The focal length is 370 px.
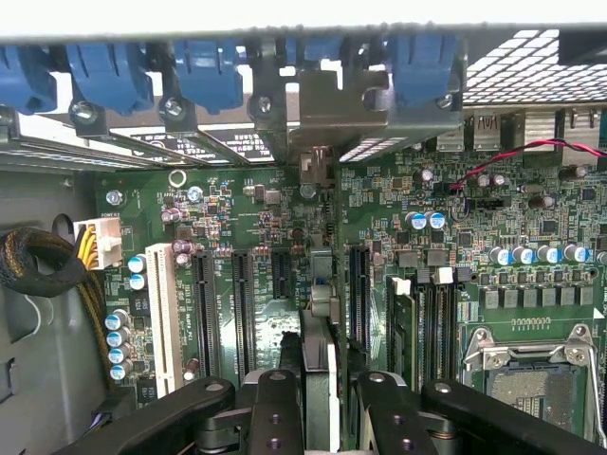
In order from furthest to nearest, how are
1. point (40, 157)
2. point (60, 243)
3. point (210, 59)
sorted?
point (60, 243), point (40, 157), point (210, 59)

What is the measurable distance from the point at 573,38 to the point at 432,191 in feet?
0.440

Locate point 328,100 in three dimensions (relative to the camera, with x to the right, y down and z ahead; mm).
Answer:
(6, -30, 83)

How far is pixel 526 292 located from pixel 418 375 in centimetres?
7.4

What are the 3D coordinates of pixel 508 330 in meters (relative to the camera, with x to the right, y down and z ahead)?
(0.113, 0.054, 0.204)

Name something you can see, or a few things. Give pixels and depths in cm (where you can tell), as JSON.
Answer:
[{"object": "gpu", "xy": [320, 327]}, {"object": "motherboard", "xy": [238, 213], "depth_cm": 19.5}]

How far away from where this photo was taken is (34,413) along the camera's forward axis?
15.5cm

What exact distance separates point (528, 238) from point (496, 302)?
0.039 m

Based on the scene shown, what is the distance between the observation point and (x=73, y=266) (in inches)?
6.09

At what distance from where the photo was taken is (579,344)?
204 mm

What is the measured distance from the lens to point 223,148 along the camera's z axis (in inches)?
4.93

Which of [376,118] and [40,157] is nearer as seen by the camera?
[376,118]

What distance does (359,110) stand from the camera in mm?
84

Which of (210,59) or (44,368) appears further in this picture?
(44,368)

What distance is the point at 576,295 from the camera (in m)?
0.202

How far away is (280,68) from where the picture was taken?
8.2cm

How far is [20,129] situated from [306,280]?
141 millimetres

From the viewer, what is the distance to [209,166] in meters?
0.191
